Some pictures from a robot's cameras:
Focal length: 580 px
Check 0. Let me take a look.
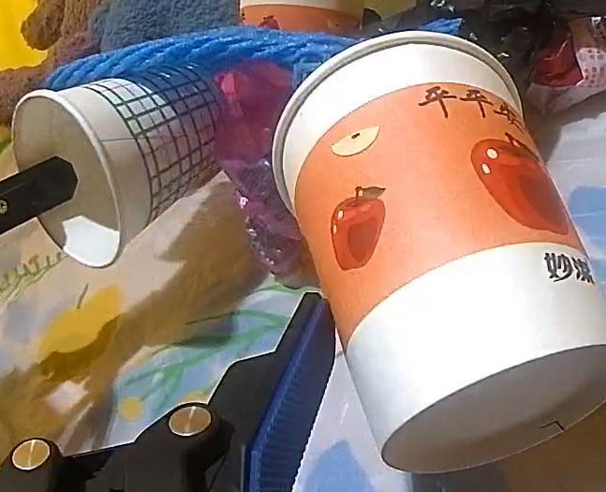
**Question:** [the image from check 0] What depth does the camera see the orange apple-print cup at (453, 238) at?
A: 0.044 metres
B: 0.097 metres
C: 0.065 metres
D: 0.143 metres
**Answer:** B

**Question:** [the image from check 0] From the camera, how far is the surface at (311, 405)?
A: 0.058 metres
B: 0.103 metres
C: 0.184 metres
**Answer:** B

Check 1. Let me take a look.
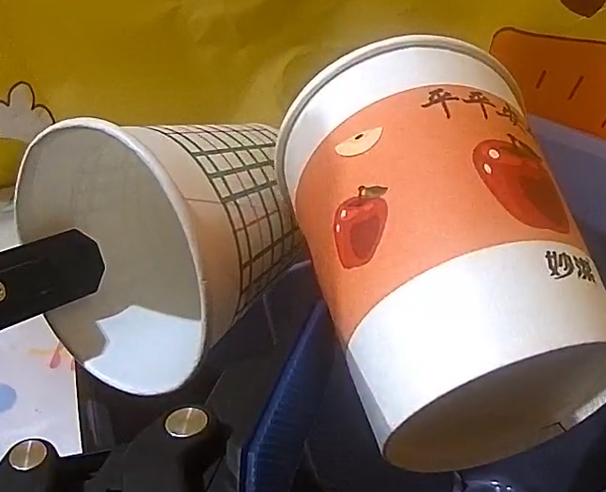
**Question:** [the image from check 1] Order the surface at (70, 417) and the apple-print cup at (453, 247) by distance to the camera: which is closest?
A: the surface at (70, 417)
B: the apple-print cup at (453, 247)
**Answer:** B

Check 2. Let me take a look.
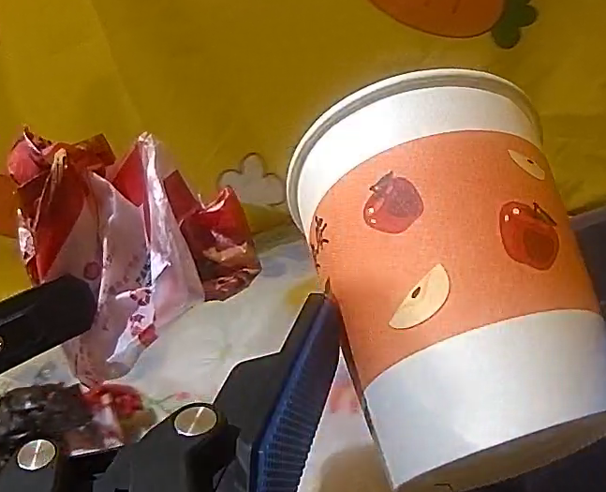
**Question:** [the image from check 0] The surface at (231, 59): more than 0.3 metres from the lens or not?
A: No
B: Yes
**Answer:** A

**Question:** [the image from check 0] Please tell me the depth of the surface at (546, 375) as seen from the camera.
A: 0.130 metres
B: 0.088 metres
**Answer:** B

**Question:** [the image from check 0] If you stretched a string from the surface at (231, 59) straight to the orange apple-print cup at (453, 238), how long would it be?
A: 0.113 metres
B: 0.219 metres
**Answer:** A

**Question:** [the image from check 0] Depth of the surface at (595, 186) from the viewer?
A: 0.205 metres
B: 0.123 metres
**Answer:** A

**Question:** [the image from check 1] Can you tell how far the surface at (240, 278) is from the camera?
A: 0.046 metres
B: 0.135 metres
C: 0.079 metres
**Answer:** B

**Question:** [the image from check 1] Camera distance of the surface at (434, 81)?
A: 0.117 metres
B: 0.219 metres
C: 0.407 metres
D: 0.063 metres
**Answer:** A

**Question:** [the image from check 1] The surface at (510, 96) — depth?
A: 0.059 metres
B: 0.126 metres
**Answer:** B

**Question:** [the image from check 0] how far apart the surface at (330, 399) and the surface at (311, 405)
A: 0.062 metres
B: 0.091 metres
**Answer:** B

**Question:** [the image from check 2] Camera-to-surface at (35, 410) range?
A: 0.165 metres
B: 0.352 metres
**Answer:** B

